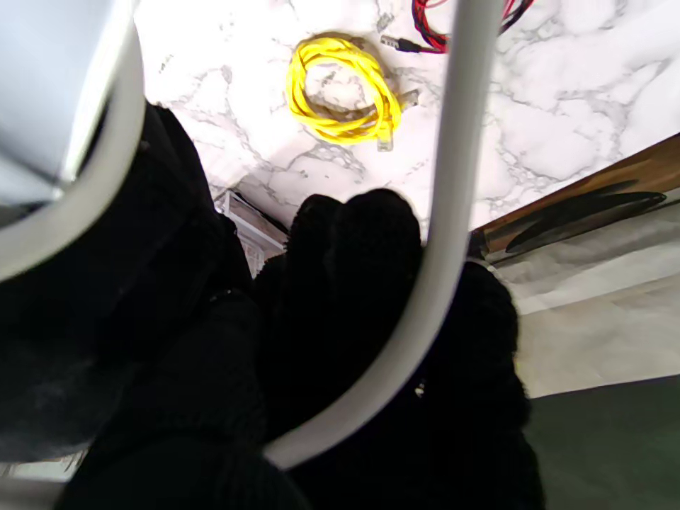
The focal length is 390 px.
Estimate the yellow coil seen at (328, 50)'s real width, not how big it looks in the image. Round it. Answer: 0.08 m
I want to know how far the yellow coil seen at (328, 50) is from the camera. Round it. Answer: 0.28 m
